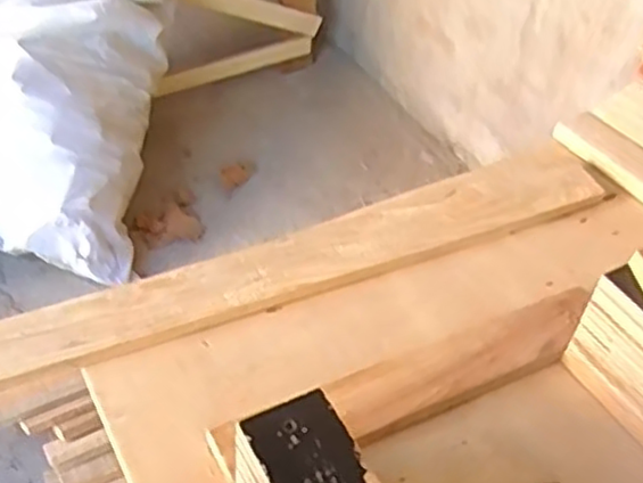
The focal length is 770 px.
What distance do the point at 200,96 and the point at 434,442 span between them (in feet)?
4.668

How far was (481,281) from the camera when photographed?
27.28 inches

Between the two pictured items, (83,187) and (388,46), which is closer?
(83,187)

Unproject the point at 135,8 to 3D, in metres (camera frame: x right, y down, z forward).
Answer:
(-0.371, -0.462, 1.526)

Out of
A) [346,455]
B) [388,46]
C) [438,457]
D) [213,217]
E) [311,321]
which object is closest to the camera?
[346,455]

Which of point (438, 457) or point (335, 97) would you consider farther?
point (335, 97)

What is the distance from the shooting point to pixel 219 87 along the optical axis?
1899mm

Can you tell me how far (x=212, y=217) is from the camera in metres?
1.662

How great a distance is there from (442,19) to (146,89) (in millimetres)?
664

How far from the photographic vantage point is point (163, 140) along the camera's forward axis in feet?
5.601

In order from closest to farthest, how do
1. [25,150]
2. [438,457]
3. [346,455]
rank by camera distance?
[346,455], [438,457], [25,150]

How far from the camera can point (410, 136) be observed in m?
1.876

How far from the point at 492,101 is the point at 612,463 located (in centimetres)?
112.1

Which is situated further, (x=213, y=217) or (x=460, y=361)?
(x=213, y=217)

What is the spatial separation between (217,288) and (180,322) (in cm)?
4.5

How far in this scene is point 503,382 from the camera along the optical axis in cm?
61.1

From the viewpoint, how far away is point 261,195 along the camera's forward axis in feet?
5.606

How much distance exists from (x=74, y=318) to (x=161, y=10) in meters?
1.108

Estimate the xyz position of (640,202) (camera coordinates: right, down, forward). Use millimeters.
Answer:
(312, -38, 795)

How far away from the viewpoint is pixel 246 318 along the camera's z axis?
25.31 inches

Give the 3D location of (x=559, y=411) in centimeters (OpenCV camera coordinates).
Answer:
(18.2, 13.2, 60.7)

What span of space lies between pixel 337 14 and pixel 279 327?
1.616 meters

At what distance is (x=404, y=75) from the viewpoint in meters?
1.884
